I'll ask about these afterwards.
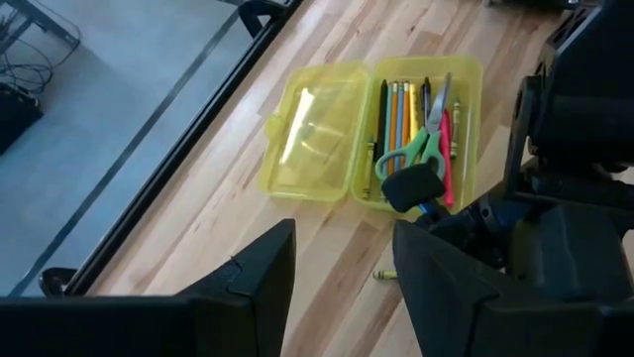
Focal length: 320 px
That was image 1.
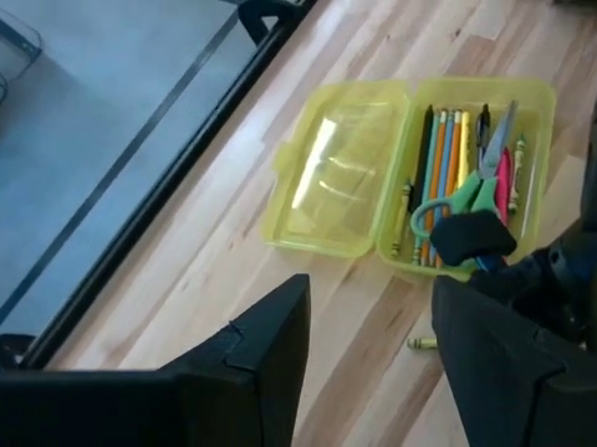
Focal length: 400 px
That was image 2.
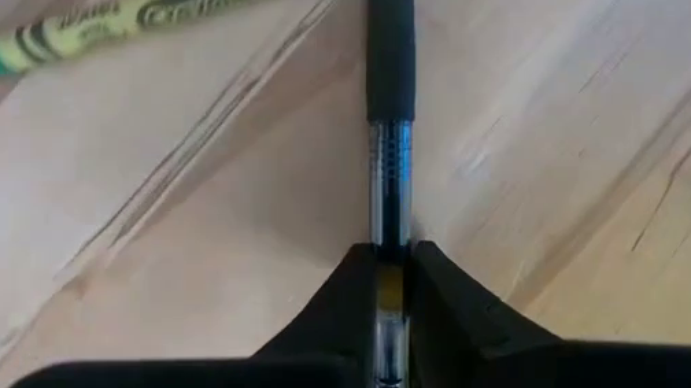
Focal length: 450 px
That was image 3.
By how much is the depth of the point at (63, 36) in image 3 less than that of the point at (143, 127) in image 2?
1966 mm

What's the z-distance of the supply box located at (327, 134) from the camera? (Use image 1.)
473 mm

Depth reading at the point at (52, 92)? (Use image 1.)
2369 mm

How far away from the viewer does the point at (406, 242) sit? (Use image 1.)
92 mm

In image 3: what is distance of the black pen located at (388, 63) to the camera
90 mm

